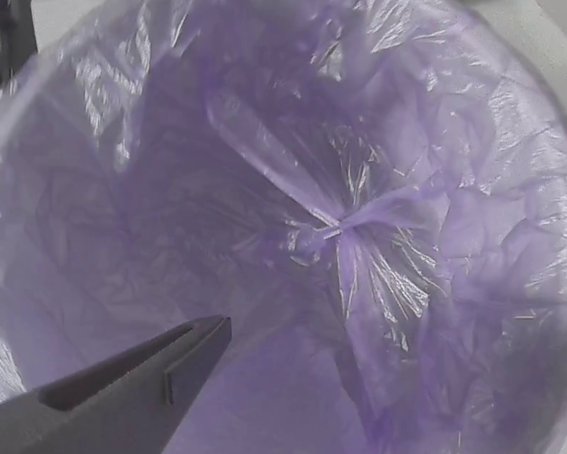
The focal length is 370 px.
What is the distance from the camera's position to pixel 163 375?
8.1 cm

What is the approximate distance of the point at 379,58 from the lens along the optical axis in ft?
0.48

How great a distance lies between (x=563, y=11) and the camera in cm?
28.1

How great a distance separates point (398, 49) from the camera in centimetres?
13.7

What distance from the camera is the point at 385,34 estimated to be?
0.437 ft

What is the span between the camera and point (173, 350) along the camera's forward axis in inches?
3.34

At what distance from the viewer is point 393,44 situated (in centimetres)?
13.6

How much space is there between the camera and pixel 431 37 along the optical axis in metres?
0.12

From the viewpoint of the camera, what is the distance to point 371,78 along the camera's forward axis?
0.528ft
